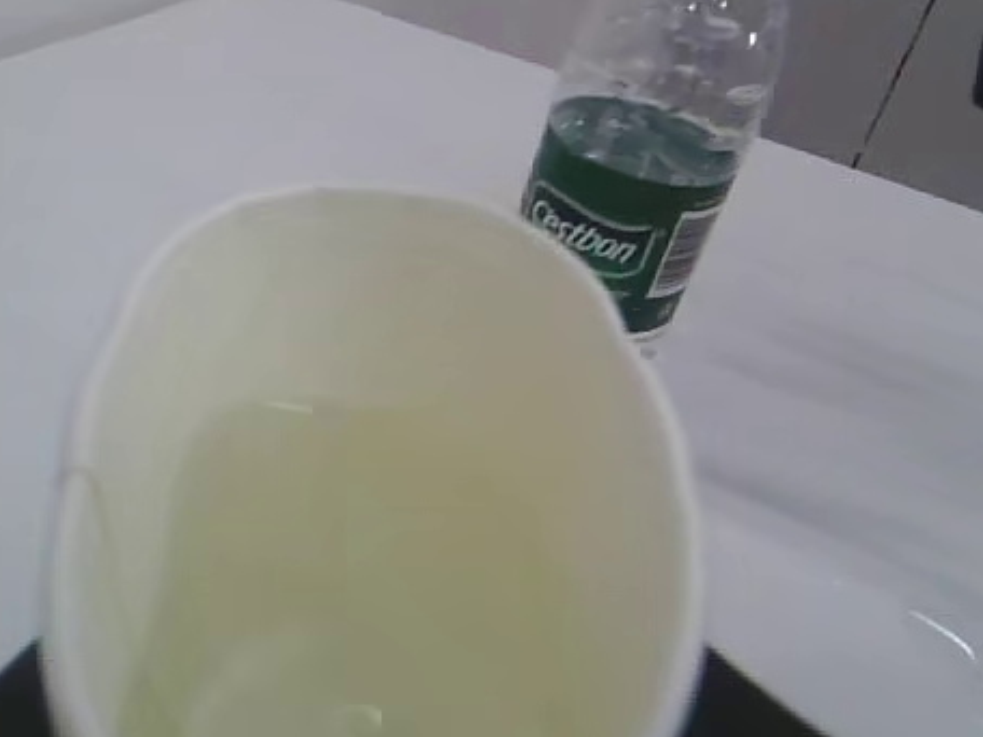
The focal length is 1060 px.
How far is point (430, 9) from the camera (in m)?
0.90
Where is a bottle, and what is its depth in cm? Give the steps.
Pixel: (671, 70)
Edge pixels: (572, 47), (759, 125)
Span in pixels = sqrt((759 - 572)^2 + (125 - 47)^2) = 203 px
True span ≈ 5.7 cm
Depth = focal length * true span / span in pixels = 1060 * 5.7 / 203 = 29.8 cm
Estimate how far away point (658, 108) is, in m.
0.29
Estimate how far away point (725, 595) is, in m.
0.28
